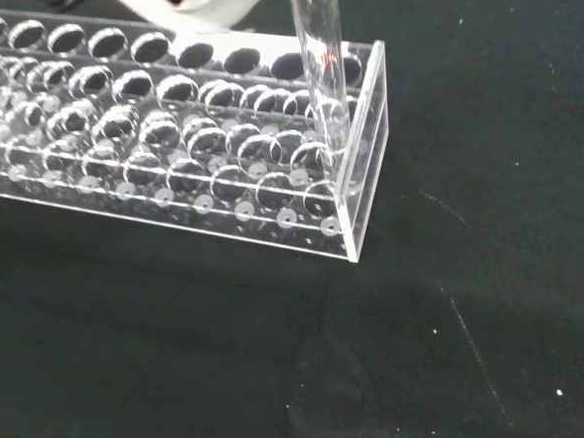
Is pixel (x=40, y=365) less than 20 cm away from where the picture was taken? Reply YES or NO. NO.
Is pixel (x=420, y=432) less than 65 cm away from where the picture was taken? Reply YES or NO. YES.
Is pixel (x=281, y=419) less than 10 cm away from where the picture was taken? Reply YES or NO. NO.
